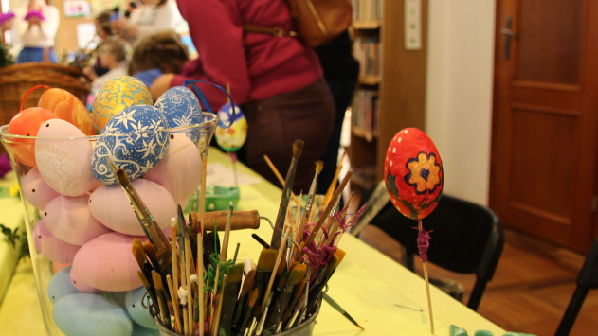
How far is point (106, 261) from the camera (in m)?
0.812
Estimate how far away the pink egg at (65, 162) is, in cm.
81.2
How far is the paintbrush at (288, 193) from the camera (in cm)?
65.3
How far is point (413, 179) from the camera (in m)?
0.863
